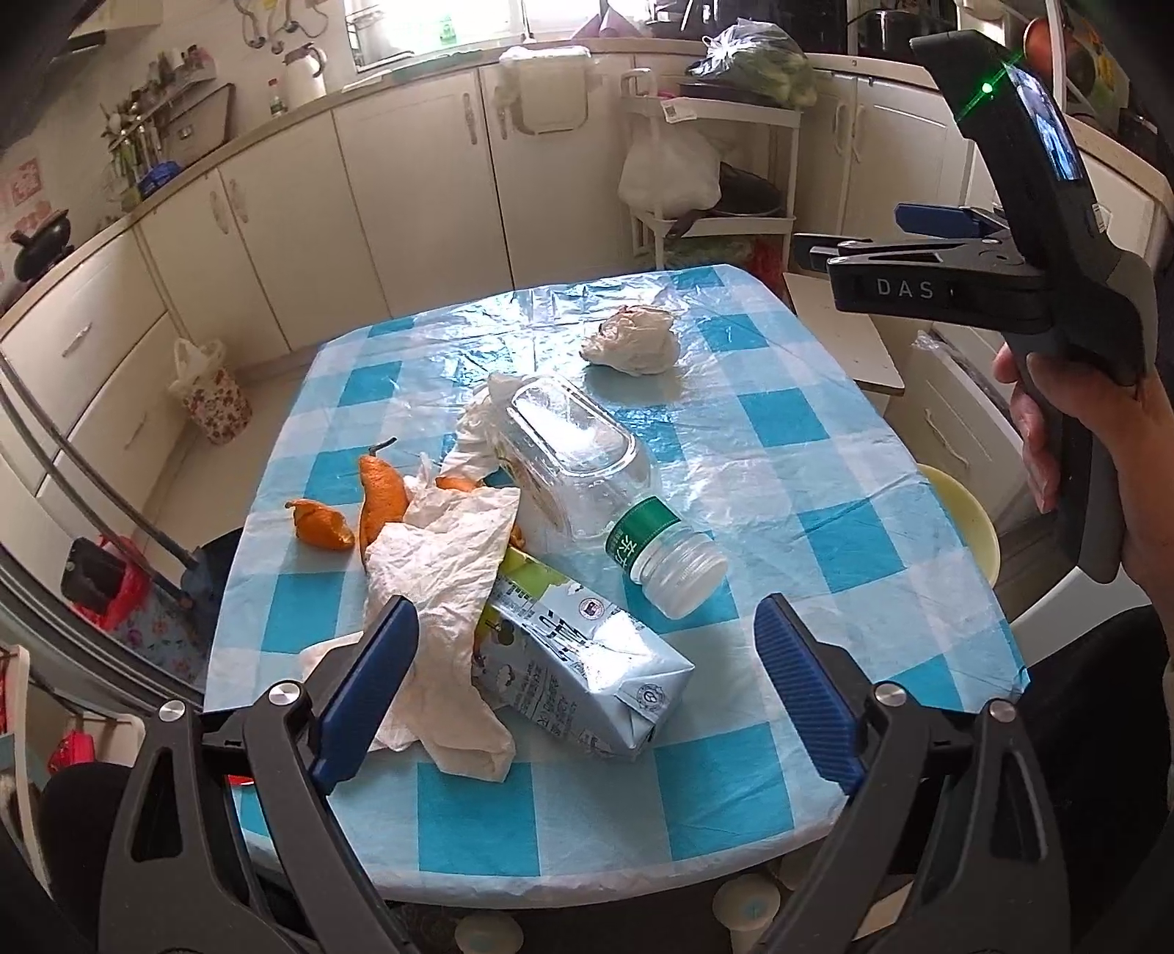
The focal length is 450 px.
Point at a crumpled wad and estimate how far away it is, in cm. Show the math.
Pixel: (632, 342)
Edge pixels: (583, 341), (678, 341)
Size in pixels = 678 − 583 = 95 px
Real size ≈ 7.4 cm
Distance from the camera = focal length × real size / size in pixels = 450 × 7.4 / 95 = 35.1 cm
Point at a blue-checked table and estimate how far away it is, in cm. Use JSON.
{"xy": [793, 470], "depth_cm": 27.5}
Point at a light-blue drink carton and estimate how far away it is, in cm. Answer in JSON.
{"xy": [588, 661], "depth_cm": 16.7}
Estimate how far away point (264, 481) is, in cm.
30.5
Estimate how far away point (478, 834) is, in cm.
15.0
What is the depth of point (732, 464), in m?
0.283
